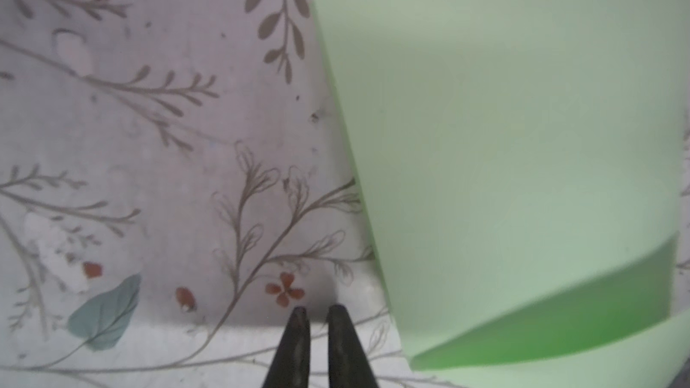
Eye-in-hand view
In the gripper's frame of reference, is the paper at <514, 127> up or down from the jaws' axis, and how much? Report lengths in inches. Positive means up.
+2.3
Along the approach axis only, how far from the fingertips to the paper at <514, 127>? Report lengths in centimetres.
1.2
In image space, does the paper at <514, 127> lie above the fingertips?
yes
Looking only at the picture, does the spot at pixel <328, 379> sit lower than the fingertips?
yes
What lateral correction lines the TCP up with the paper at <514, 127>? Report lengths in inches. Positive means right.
+2.1
